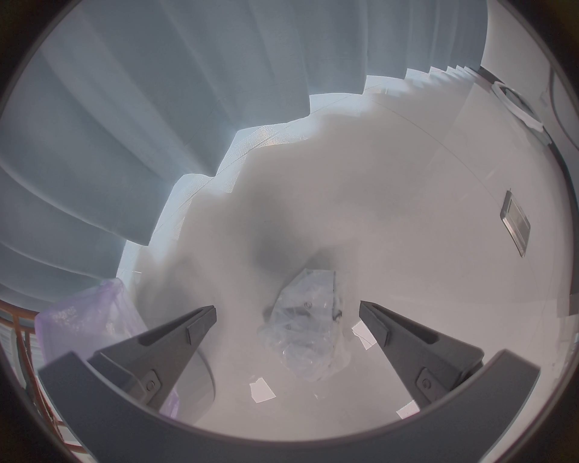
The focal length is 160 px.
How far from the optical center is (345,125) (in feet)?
0.983

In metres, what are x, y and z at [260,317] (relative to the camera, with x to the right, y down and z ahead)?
(-0.043, 0.129, 0.215)

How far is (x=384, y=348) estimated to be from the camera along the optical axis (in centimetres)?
6.4

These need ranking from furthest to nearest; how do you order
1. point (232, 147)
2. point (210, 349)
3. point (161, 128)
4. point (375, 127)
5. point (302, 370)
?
point (232, 147)
point (375, 127)
point (210, 349)
point (161, 128)
point (302, 370)

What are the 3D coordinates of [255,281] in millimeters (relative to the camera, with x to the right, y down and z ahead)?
(-52, 77, 235)

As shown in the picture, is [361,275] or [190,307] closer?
[361,275]

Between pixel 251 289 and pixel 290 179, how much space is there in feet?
0.670

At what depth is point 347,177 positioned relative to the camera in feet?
0.835

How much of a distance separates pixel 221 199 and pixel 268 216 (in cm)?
12.0

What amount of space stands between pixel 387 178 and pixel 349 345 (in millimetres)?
271

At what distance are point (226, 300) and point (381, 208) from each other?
29.2 centimetres

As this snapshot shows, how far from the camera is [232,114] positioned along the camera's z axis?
275 mm

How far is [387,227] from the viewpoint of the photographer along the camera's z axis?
212 mm

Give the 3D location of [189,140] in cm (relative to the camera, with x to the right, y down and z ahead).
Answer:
(-17.0, -15.6, 21.5)

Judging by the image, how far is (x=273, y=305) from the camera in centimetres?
21.7

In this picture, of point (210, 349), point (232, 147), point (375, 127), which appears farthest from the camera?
point (232, 147)

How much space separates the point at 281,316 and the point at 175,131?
12.27 inches

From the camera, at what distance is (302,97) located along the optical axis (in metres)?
0.253

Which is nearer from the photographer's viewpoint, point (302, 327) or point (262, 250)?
point (302, 327)

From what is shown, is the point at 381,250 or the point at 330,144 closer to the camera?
the point at 381,250

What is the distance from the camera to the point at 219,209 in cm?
30.0

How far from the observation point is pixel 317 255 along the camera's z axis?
0.738ft

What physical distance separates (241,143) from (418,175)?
1.317ft
